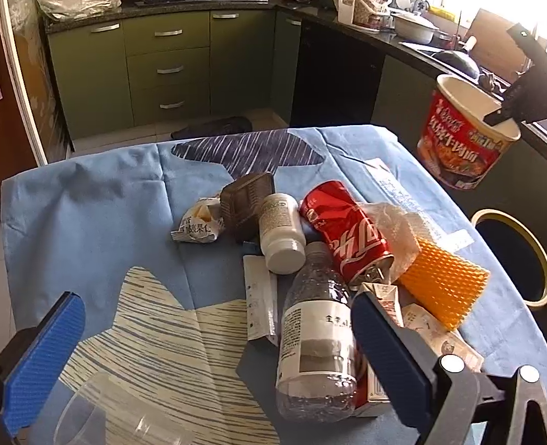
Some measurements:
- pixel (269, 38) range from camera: 1.66 m
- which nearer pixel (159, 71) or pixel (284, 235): pixel (284, 235)
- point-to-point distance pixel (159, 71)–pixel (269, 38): 0.67 m
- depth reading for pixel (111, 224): 0.35 m
